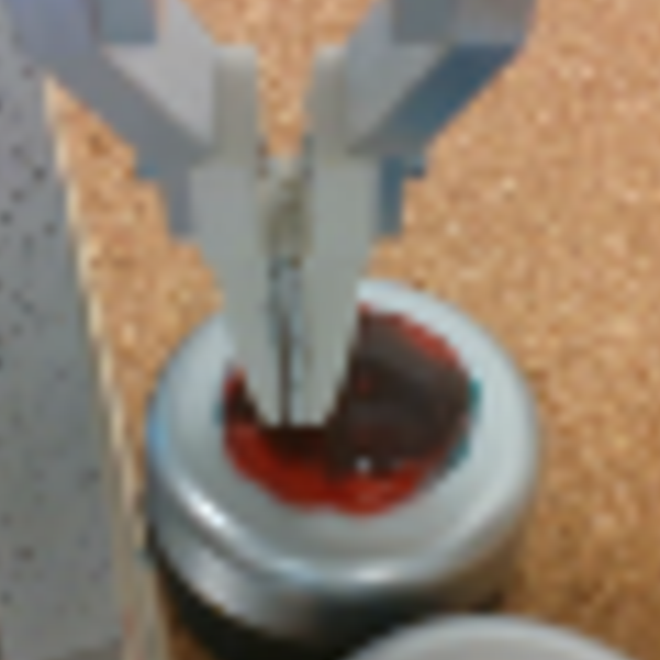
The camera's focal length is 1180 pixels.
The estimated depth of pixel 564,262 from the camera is 0.278 metres.
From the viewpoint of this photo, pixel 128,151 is 0.300 metres away.
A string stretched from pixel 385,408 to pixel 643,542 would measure 0.068 metres.
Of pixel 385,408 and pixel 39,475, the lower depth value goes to pixel 385,408.
